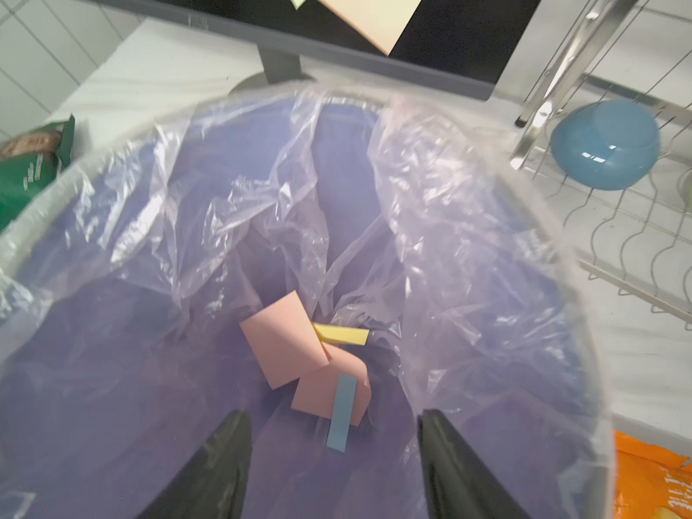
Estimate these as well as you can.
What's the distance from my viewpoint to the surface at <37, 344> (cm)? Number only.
12.8
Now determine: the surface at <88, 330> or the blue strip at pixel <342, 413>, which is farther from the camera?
blue strip at pixel <342, 413>
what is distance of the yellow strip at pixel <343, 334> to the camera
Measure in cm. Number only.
28.5
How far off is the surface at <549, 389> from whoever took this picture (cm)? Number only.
12.8
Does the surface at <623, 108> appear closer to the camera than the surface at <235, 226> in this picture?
No
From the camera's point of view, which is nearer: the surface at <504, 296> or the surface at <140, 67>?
surface at <504, 296>
